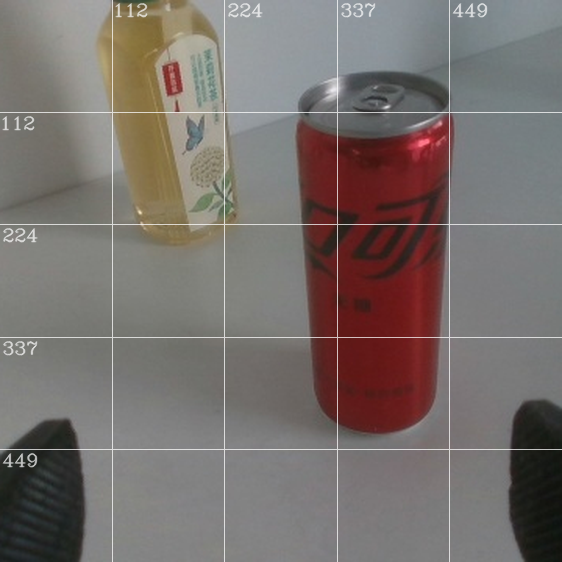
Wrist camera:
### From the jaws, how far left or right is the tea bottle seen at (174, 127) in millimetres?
65 mm to the left

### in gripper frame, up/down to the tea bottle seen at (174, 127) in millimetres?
7 mm up

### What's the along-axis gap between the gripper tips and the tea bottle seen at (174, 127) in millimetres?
322 mm

